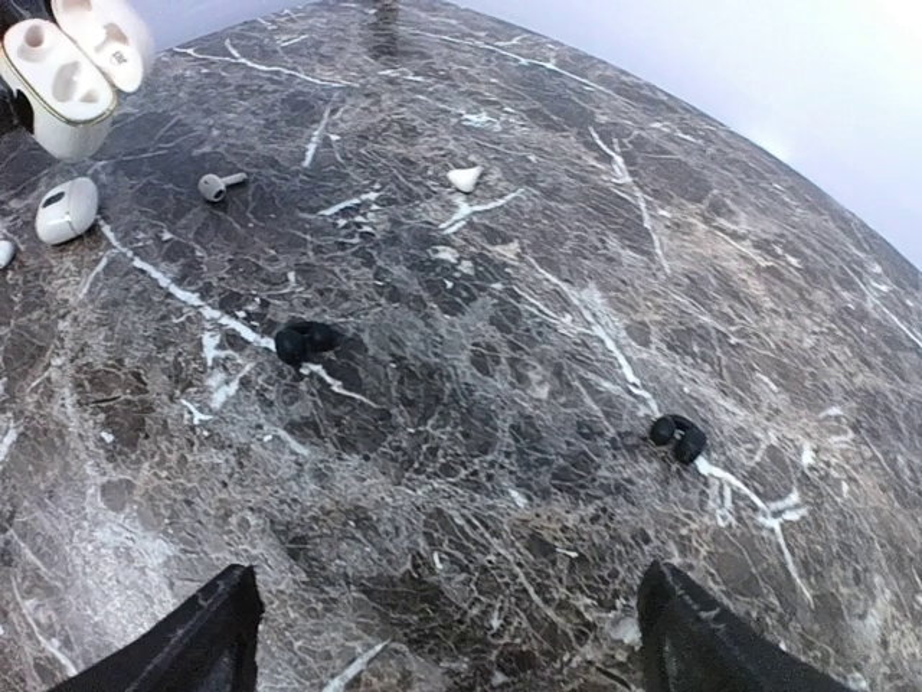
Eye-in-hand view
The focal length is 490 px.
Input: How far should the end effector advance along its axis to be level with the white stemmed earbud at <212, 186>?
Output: approximately 8.9in
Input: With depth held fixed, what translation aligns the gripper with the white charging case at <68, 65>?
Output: 4.6in to the left, 4.7in up
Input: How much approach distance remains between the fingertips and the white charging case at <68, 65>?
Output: approximately 2.7in
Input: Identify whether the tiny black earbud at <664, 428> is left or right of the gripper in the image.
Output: right
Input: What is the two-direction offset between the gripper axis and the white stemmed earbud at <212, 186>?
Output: 5.8in to the left, 2.3in up
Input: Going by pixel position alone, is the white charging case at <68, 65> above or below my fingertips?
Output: above
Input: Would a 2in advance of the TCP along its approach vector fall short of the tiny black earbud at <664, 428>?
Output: yep
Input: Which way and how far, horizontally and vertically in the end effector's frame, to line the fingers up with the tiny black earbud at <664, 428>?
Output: 3.7in to the right, 1.2in down
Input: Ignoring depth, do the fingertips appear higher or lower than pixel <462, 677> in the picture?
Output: higher
